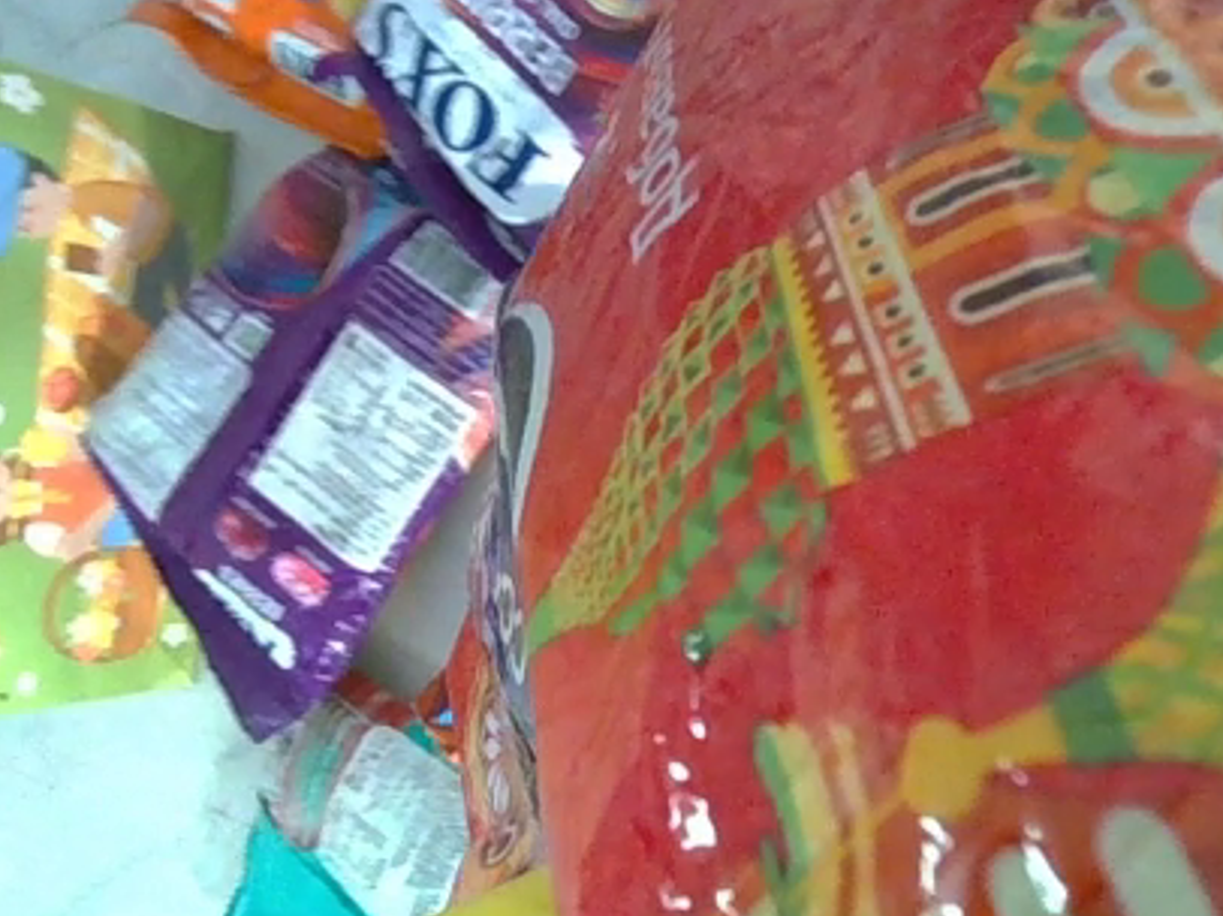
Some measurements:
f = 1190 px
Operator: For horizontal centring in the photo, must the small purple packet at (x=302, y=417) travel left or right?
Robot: Right.
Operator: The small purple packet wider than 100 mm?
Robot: Yes.
